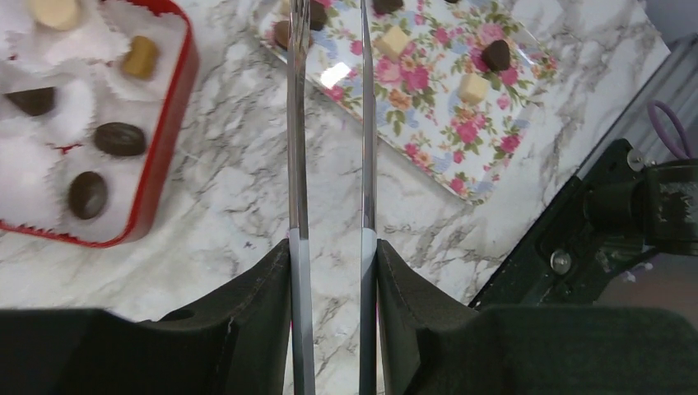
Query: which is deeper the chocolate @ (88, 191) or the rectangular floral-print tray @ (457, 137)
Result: I think the rectangular floral-print tray.
